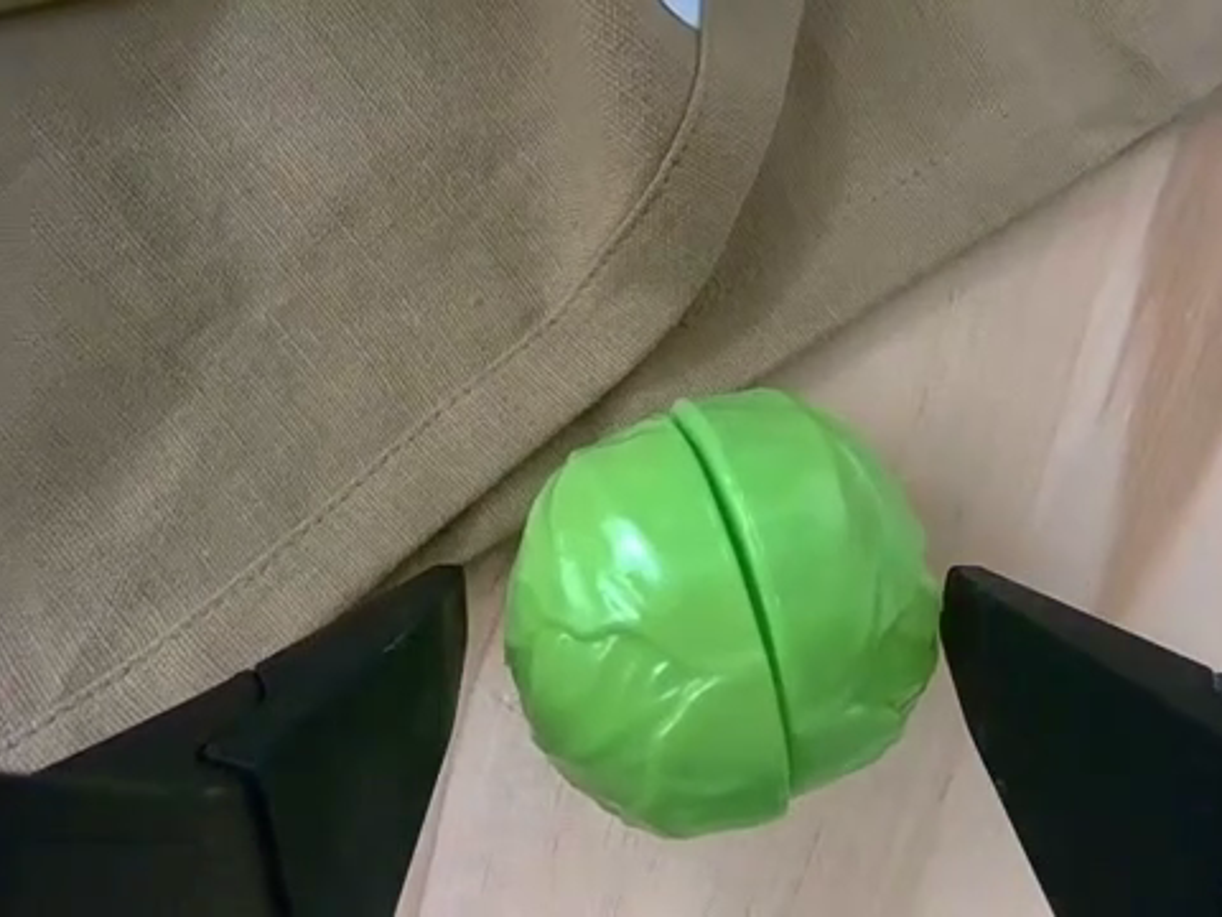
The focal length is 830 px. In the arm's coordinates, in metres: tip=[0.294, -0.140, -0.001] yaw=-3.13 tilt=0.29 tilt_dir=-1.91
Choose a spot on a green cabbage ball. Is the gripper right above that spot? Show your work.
Green cabbage ball: at (724, 612)
Where the gripper would land: (723, 609)
Gap right in the picture ≈ -0.004 m
Gap up in the picture ≈ 0.005 m
Picture right, in the arm's axes = (cos(yaw), sin(yaw)) = (cos(-3.13), sin(-3.13)) = (-1.000, -0.012)
Picture up, in the arm's axes = (-sin(yaw), cos(yaw)) = (0.012, -1.000)
Move = gap right · picture right + gap up · picture up = -0.004 · (-1.000, -0.012) + 0.005 · (0.012, -1.000) = (0.004, -0.005) m
Target = tip + move = (0.294, -0.140) + (0.004, -0.005) = (0.298, -0.145) m
Length of the move = √(0.004² + (-0.005)²) = 0.006 m
Lined up (within 0.02 m)? 0.006 < 0.02, so yes
